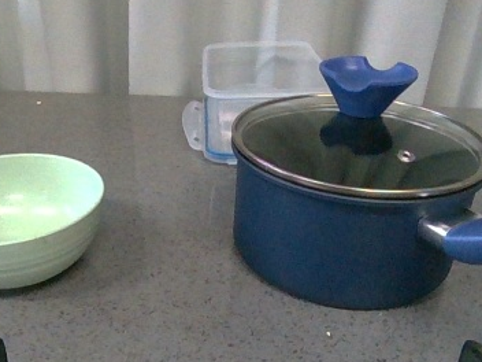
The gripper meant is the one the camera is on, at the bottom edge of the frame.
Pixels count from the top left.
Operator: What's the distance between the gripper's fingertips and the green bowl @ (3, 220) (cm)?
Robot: 35.3 centimetres
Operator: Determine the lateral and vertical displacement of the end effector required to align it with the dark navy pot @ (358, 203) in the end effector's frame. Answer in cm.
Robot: right 9.2 centimetres / down 6.8 centimetres
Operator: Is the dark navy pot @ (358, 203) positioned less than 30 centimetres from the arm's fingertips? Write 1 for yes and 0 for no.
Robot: 1
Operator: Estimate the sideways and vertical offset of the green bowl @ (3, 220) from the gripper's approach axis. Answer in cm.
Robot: left 14.4 centimetres / down 13.4 centimetres
